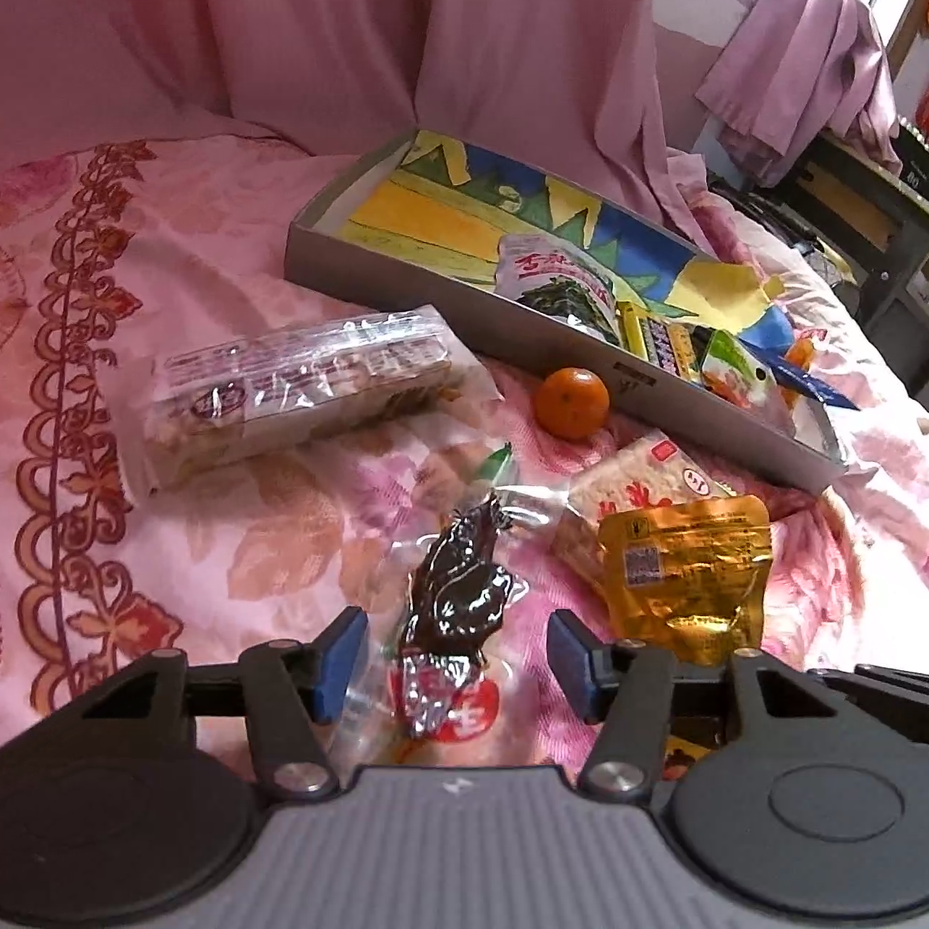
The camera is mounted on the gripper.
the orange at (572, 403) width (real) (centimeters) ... 3.5
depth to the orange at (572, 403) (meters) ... 0.238
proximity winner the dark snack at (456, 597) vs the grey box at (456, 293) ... dark snack
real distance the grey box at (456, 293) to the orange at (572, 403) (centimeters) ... 7.4
